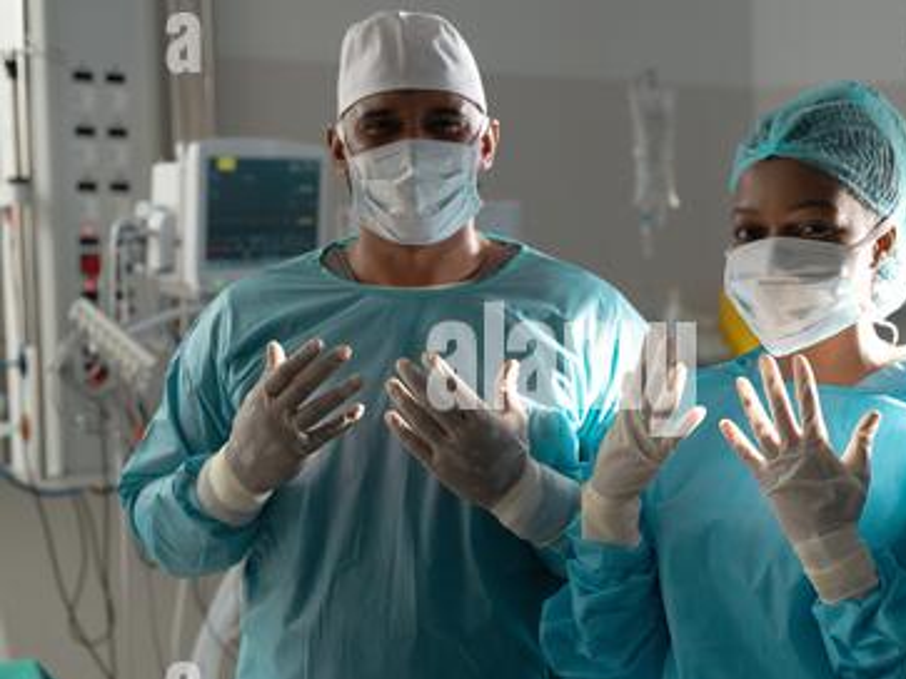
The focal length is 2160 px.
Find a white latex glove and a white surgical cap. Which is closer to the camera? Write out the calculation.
White latex glove: pixel (809, 480), depth ≈ 213.7 cm
White surgical cap: pixel (405, 58), depth ≈ 248.7 cm
Compare the depths: 213.7 < 248.7
Closer: white latex glove
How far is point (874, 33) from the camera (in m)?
2.496
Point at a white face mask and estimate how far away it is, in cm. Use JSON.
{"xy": [797, 290], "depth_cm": 229.6}
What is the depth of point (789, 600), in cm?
228.9
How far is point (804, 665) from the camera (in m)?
2.292
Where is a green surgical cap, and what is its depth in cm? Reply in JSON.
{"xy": [852, 161], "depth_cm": 229.1}
